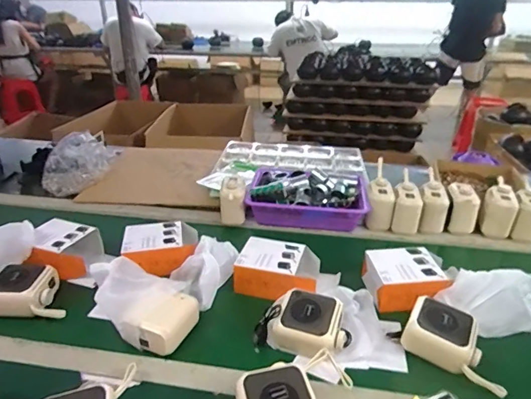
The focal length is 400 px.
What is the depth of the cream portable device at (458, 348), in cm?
58.4
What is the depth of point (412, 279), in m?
0.681
